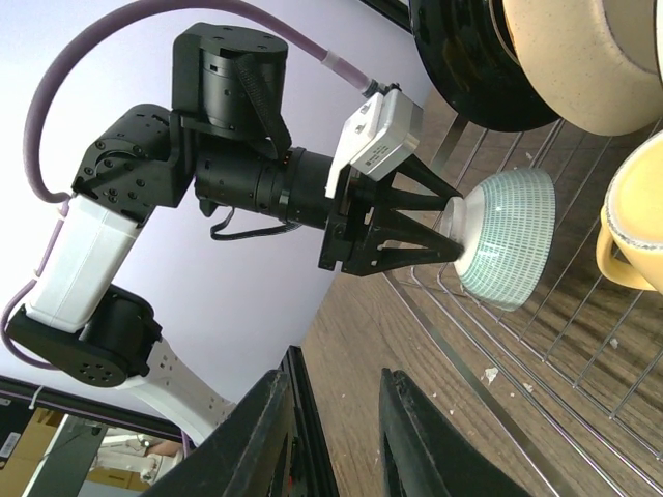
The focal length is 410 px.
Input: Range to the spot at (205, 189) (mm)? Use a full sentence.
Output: The depth of the spot at (205, 189) is 305mm.
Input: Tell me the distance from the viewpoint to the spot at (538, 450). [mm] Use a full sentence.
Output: The estimated depth of the spot at (538, 450) from the camera is 292mm.
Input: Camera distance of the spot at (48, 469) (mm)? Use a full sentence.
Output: From where the picture was taken, the spot at (48, 469) is about 995mm away.
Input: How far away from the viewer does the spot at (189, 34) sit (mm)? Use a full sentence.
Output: Looking through the camera, the spot at (189, 34) is about 243mm away.
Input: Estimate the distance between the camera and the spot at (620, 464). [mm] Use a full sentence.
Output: The range from the camera to the spot at (620, 464) is 243mm.
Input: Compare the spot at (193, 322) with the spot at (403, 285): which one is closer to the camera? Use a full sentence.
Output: Between the spot at (193, 322) and the spot at (403, 285), the lens is nearest to the spot at (403, 285).
